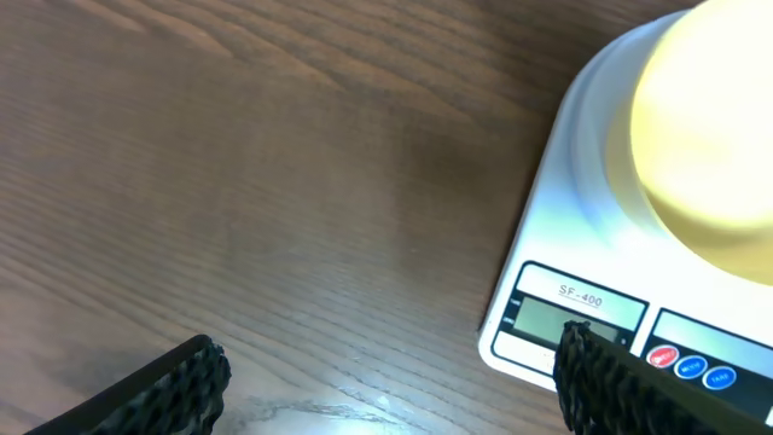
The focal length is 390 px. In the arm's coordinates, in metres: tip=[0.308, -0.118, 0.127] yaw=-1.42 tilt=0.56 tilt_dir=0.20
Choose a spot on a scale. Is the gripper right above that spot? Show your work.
Scale: at (577, 207)
Spot straight below the gripper: (393, 300)
Offset right in the image ≈ 0.097 m
Offset up in the image ≈ 0.052 m
Image right, in the arm's axes = (cos(yaw), sin(yaw)) = (cos(-1.42), sin(-1.42)) = (0.150, -0.989)
Image up, in the arm's axes = (-sin(yaw), cos(yaw)) = (0.989, 0.150)
Move = offset right × image right + offset up × image up = 0.097 × (0.150, -0.989) + 0.052 × (0.989, 0.150) = (0.066, -0.088) m
Target = tip + move = (0.308, -0.118) + (0.066, -0.088) = (0.374, -0.206) m
Length of the move = √(0.066² + (-0.088)²) = 0.110 m
Lined up (within 0.02 m)? 0.110 ≥ 0.02, so no
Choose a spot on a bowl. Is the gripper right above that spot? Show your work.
Bowl: at (713, 144)
Spot straight below the gripper: (393, 300)
Offset right in the image ≈ 0.157 m
Offset up in the image ≈ 0.081 m
Image right, in the arm's axes = (cos(yaw), sin(yaw)) = (cos(-1.42), sin(-1.42)) = (0.150, -0.989)
Image up, in the arm's axes = (-sin(yaw), cos(yaw)) = (0.989, 0.150)
Move = offset right × image right + offset up × image up = 0.157 × (0.150, -0.989) + 0.081 × (0.989, 0.150) = (0.104, -0.143) m
Target = tip + move = (0.308, -0.118) + (0.104, -0.143) = (0.412, -0.261) m
Length of the move = √(0.104² + (-0.143)²) = 0.177 m
Lined up (within 0.02 m)? 0.177 ≥ 0.02, so no
